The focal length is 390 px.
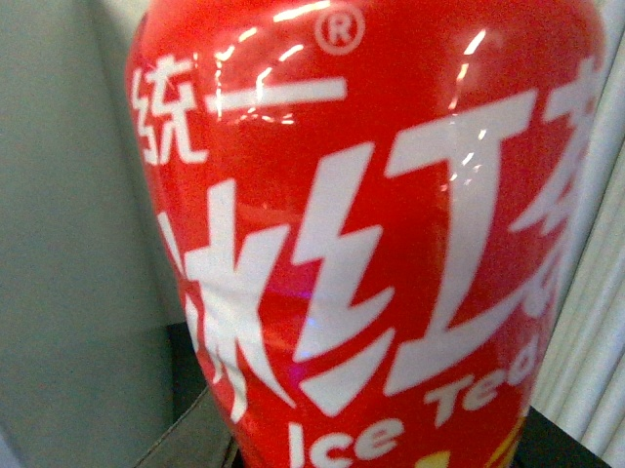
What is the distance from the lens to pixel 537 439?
63 millimetres

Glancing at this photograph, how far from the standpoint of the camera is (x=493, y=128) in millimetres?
58

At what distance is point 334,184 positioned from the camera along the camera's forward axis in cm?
5.8

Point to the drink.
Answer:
(371, 245)

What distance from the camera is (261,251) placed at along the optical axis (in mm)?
65

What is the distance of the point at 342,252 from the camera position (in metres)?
0.061
